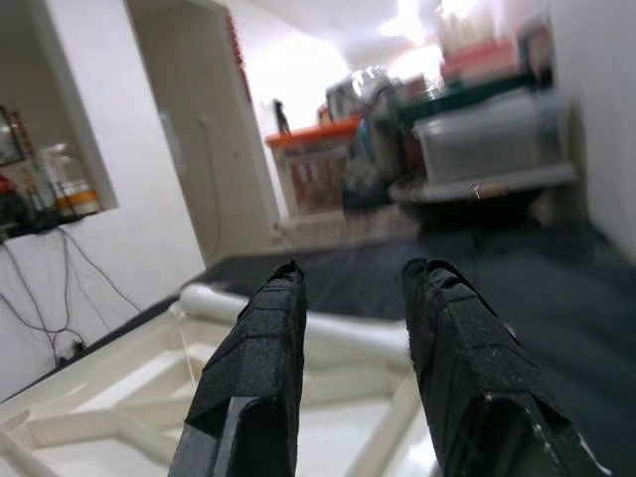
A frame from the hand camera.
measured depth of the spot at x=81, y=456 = 34.5cm
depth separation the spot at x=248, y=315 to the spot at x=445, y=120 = 70.9cm
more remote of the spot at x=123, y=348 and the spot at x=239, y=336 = the spot at x=123, y=348
